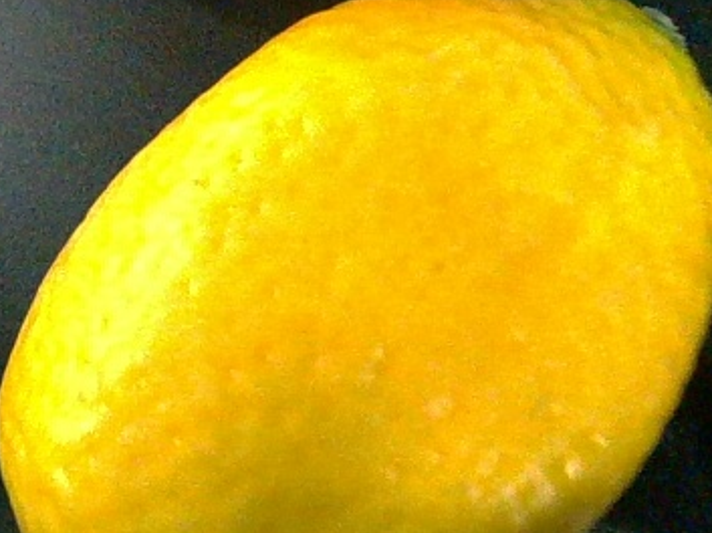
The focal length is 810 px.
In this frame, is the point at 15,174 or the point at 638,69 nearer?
the point at 638,69

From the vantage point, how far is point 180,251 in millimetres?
64

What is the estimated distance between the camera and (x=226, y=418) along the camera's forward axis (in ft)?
0.21

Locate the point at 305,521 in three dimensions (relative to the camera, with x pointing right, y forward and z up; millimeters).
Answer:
(-4, 65, -20)

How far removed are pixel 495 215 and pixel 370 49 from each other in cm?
1.7

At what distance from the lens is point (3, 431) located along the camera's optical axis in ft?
0.24

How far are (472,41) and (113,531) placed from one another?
0.163ft

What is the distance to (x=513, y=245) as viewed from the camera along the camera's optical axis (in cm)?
6.7

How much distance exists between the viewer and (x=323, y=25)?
7.2cm

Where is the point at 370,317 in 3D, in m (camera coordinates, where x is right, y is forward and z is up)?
(0.001, 0.065, -0.004)

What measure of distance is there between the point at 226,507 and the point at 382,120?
3.3 cm

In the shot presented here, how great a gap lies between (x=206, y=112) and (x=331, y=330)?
0.073ft

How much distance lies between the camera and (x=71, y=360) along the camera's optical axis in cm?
6.6

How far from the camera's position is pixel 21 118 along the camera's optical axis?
11.7 centimetres

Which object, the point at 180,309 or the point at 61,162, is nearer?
the point at 180,309

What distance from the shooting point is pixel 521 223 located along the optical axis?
68 millimetres

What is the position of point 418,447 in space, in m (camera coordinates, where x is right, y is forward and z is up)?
(0.005, 0.066, -0.014)

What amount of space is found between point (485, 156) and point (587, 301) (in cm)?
1.5

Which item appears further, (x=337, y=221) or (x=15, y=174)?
(x=15, y=174)

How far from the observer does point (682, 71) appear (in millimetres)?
81
